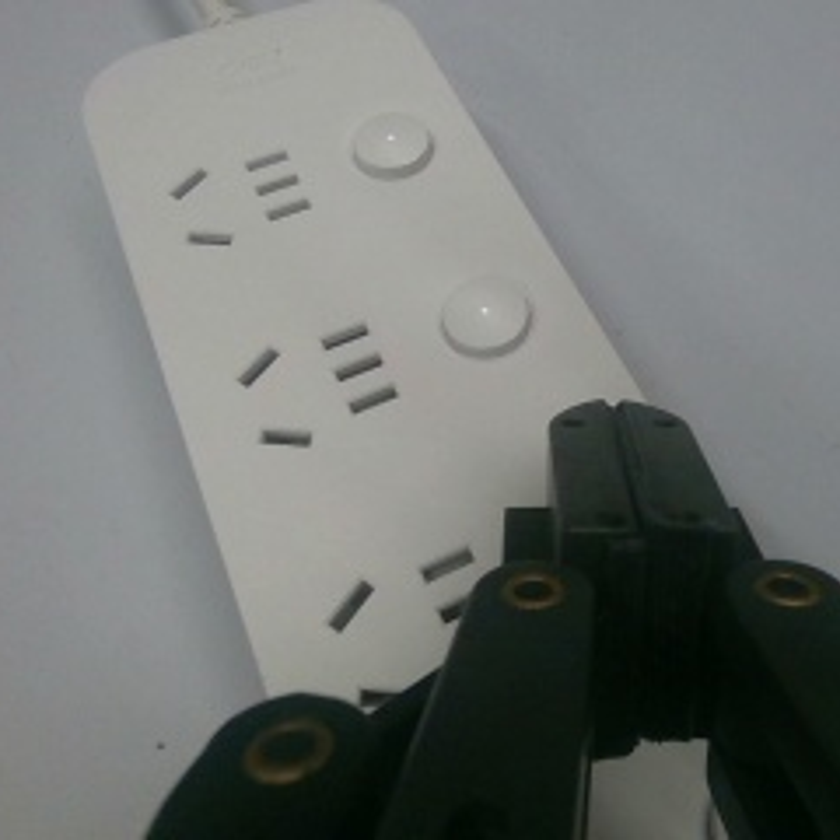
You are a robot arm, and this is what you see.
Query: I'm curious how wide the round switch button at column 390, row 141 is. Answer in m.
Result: around 0.014 meters
